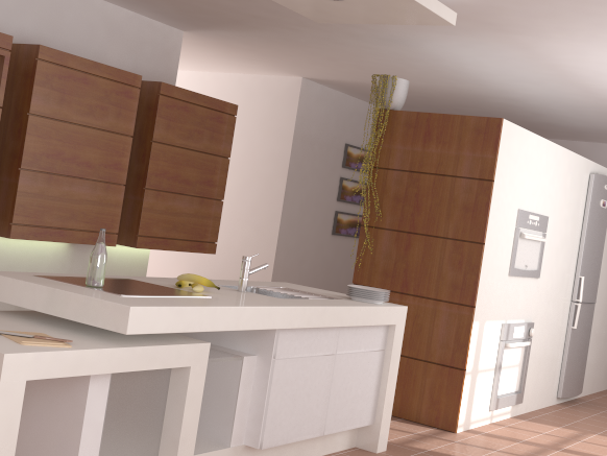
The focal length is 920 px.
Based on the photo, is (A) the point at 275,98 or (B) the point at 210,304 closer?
(B) the point at 210,304

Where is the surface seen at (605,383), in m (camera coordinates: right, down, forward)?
(2.86, 1.47, 8.69)

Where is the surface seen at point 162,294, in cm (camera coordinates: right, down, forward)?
(-57, 27, 376)

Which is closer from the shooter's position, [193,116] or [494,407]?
[494,407]

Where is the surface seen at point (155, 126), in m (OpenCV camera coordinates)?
(-1.05, -0.72, 6.64)

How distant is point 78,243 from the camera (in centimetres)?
618

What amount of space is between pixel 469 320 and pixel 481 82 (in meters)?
2.49

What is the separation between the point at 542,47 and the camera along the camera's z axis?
5834 millimetres

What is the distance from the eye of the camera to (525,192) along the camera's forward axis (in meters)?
6.26

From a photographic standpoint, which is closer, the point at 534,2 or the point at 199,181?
the point at 534,2

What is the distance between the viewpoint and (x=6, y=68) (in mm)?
5532

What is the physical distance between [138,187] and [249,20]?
4.68ft

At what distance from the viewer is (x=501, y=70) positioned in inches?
268

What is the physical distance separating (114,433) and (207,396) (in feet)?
1.73

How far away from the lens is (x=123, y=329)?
3.28 meters

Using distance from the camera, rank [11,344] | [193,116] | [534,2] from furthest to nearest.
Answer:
[193,116] → [534,2] → [11,344]

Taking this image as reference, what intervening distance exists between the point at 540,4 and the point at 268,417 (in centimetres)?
257

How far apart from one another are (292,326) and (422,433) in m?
1.88

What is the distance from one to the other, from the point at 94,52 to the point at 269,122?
102 inches

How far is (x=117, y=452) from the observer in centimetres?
351

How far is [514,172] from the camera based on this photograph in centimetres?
605

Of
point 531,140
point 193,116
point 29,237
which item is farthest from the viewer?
point 193,116

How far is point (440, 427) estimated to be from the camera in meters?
5.84
